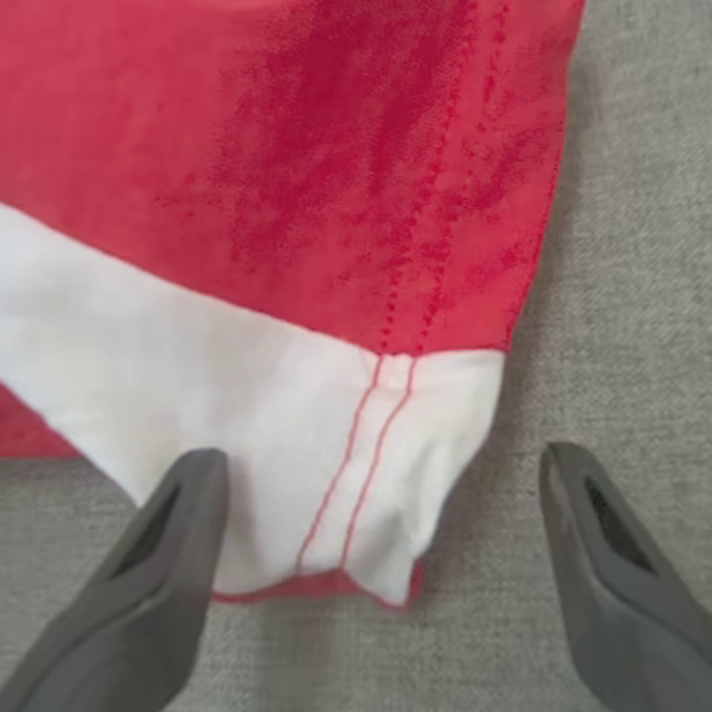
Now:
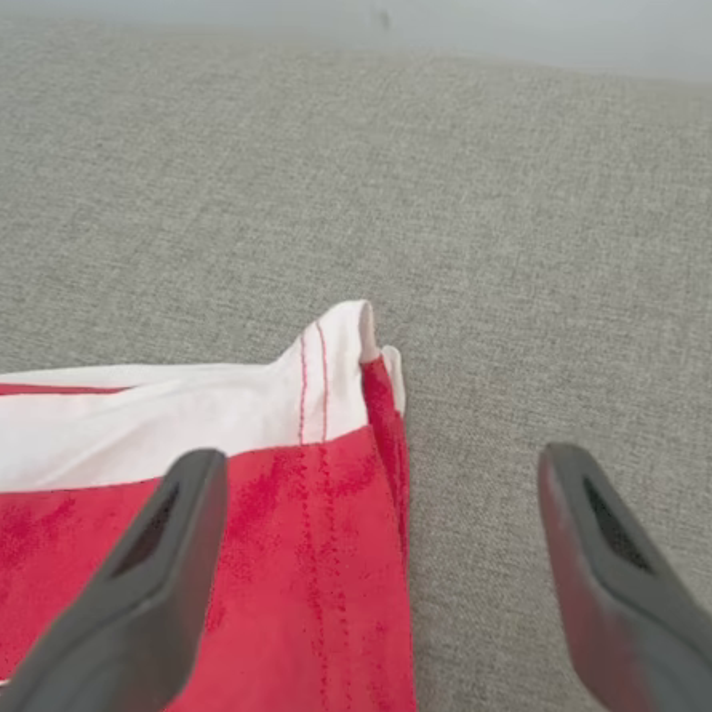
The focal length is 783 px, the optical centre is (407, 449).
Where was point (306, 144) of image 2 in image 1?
out of view
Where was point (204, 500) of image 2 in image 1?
on the gripper
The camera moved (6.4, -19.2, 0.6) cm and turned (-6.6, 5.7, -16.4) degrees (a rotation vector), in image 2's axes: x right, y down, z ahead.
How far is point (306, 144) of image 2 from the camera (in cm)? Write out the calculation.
Same point in image 1: out of view, so can't triangulate
Estimated depth: about 26.4 cm
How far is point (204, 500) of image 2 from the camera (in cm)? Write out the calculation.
Same point in image 1: it moves with the camera, so can't triangulate
Estimated depth: about 9.7 cm
